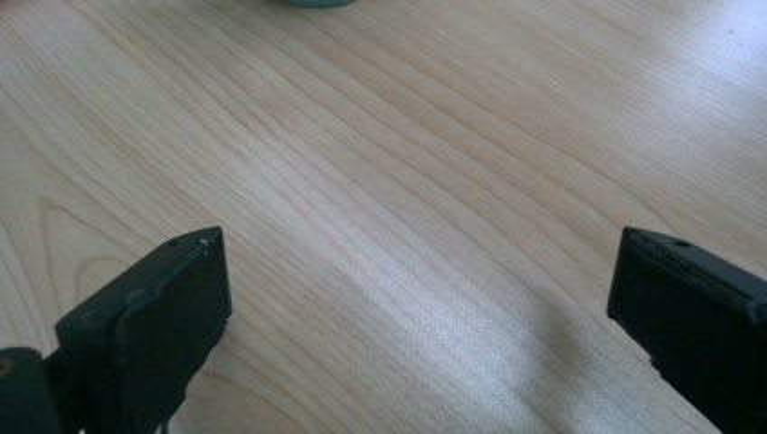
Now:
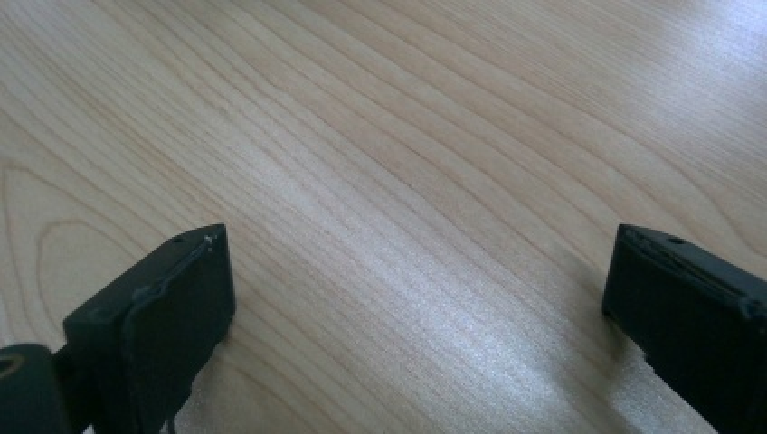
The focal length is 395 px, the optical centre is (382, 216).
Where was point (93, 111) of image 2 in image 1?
[122, 153]
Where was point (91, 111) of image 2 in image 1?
[120, 153]
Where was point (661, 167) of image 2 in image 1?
[638, 208]
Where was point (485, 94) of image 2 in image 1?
[479, 139]
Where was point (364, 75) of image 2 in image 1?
[369, 120]
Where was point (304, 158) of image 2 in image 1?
[315, 199]
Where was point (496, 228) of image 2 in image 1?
[488, 266]
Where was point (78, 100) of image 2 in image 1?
[109, 143]
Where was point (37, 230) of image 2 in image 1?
[75, 266]
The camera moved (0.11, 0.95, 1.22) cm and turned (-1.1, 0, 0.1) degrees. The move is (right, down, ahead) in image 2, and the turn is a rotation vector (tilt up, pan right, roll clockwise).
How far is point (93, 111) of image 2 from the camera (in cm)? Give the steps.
Match in image 1: (122, 153)
Lens distortion: small
With the camera's turn undone = (122, 153) rotated by (1.1, 0, -0.1) degrees = (121, 146)
Shift in y = 146 - 111 = 35 px
Pixels from centre = 146 - 216 = -70 px
Depth = (focal length * move down - pixels from centre * move ahead) / shift = (395 * 0.95 - (-70) * 1.22) / 35 = (375.25 - (-85.4)) / 35 = 460.65 / 35 = 13.2 cm
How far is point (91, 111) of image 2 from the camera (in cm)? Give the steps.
Match in image 1: (120, 153)
Lens distortion: small
With the camera's turn undone = (120, 153) rotated by (1.1, 0, -0.1) degrees = (119, 146)
Shift in y = 146 - 111 = 35 px
Pixels from centre = 146 - 216 = -70 px
Depth = (focal length * move down - pixels from centre * move ahead) / shift = (395 * 0.95 - (-70) * 1.22) / 35 = (375.25 - (-85.4)) / 35 = 460.65 / 35 = 13.2 cm
